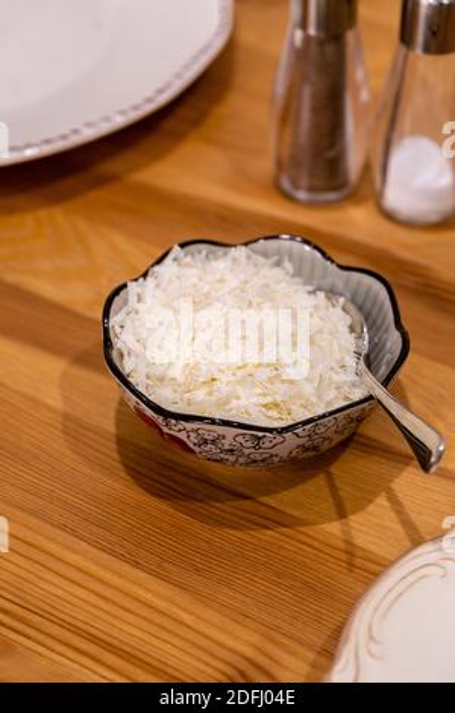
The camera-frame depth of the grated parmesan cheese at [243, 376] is 63.0 cm.
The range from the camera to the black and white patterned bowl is 61.2 cm.
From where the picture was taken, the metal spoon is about 62.1 cm away.
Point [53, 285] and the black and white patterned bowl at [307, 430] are 20.7 cm apart.
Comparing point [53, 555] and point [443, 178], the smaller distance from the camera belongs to point [53, 555].
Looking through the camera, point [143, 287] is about 67.3 cm away.
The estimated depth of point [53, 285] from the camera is 76.5 cm.
